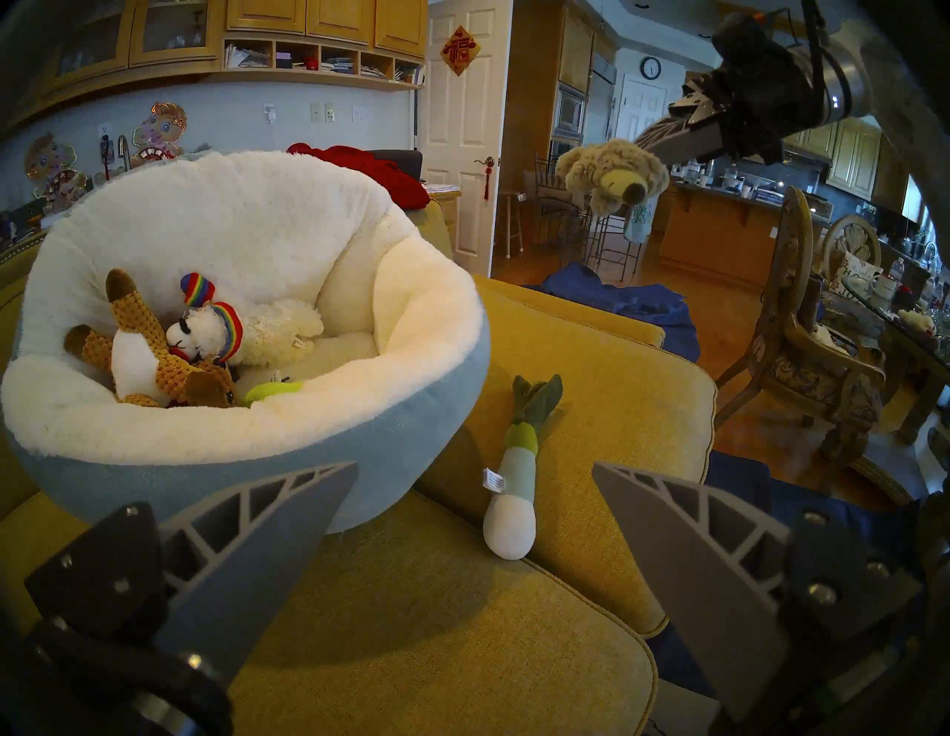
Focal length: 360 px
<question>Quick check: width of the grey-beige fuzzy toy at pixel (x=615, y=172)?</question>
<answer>3.0 inches</answer>
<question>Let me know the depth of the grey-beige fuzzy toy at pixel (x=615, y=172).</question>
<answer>10.7 inches</answer>
